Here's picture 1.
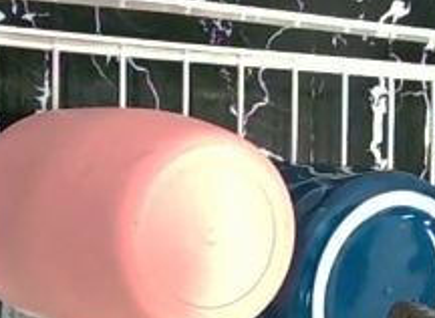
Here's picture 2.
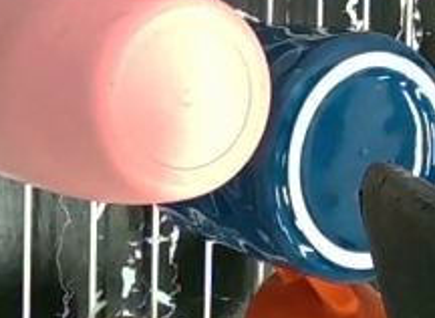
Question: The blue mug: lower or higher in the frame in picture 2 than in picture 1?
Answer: higher

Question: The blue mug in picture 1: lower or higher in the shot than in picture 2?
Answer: lower

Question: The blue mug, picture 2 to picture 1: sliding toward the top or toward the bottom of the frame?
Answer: toward the bottom

